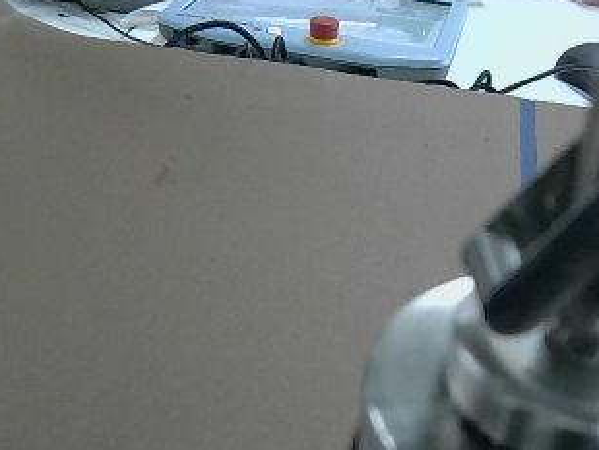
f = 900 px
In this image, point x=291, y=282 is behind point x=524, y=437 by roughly 0.33m.
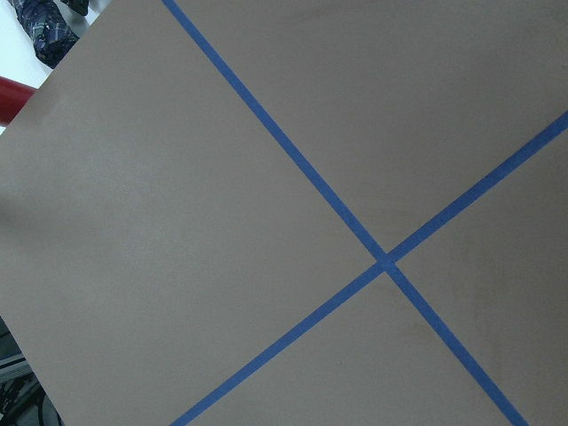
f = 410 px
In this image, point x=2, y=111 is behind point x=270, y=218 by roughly 0.11m.
